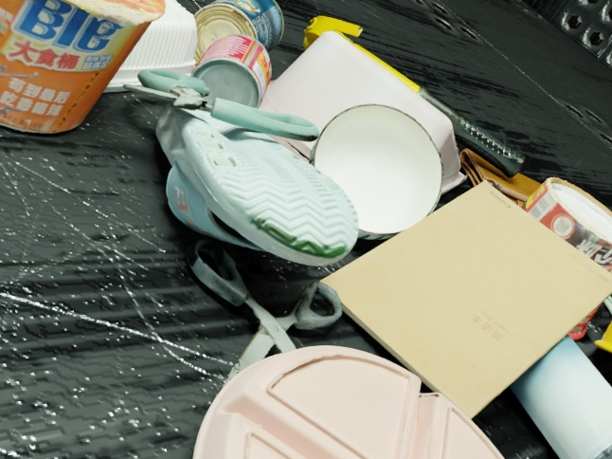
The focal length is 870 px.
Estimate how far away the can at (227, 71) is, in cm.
79.9
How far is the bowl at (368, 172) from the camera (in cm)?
75.9
